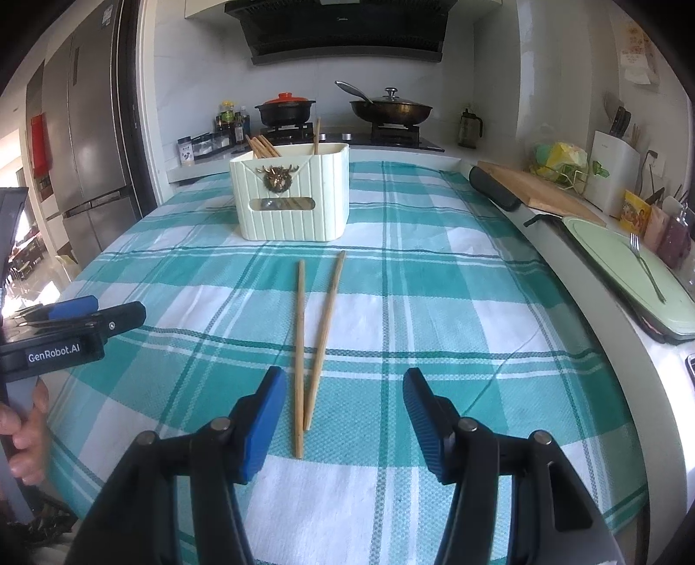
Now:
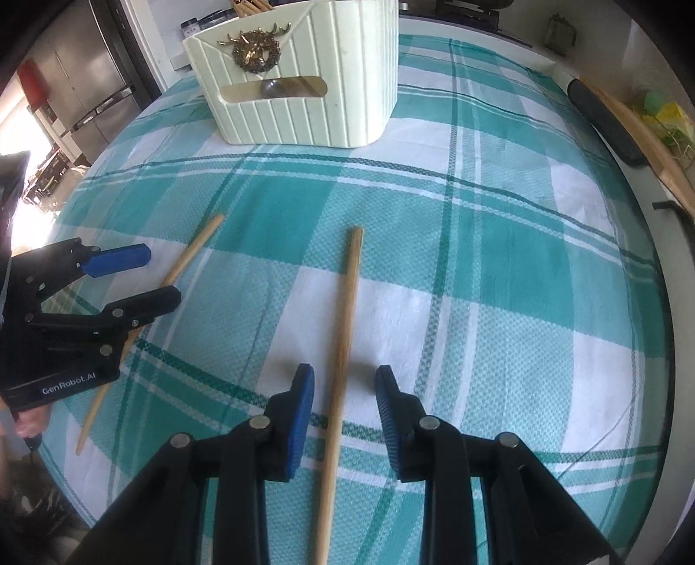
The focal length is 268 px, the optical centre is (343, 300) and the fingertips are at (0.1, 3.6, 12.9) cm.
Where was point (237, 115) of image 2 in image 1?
[258, 219]
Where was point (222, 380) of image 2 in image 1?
[274, 343]
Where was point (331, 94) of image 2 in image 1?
[316, 208]
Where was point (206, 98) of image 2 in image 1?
[238, 206]
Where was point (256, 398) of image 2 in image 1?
[295, 348]
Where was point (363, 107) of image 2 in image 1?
[333, 216]
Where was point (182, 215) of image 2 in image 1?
[224, 275]
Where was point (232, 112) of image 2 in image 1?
[255, 217]
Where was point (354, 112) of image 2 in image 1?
[328, 219]
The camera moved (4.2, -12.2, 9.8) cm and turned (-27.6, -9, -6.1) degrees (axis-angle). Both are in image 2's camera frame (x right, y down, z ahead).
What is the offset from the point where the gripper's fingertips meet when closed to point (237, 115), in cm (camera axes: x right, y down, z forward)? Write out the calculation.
Match in image 1: (258, 219)
Lens distortion: too large to triangulate
Depth by eye ~ 17.6 cm
Right of the camera ~ -9.1 cm
Down from the camera ~ -15.9 cm
From the fingertips = (right, down, depth) - fingertips = (-9.1, -15.9, 17.6) - (0.1, 3.6, 12.9) = (-9.2, -19.5, 4.7) cm
Between the fingers? no
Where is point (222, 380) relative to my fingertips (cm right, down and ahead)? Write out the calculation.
Match in image 1: (274, 343)
Lens distortion: significant, but it mostly cancels in the depth
Corrected for the turn = (274, 343) rotated by (27.6, 9, 6.1) degrees = (319, 205)
Shift in y = 205 - 380 = -175 px
Pixels from centre = 205 - 300 = -95 px
Depth = (focal length * move down - pixels from centre * move ahead) / shift = (268 * (-12.2) - (-95) * 9.8) / (-175) = (-3269.6 - (-931)) / (-175) = -2338.6 / (-175) = 13.4 cm
Right of the camera ~ -6.7 cm
Down from the camera ~ 4.4 cm
From the fingertips = (right, down, depth) - fingertips = (-6.7, 4.4, 13.4) - (0.1, 3.6, 12.9) = (-6.8, 0.8, 0.5) cm
Between the fingers? no
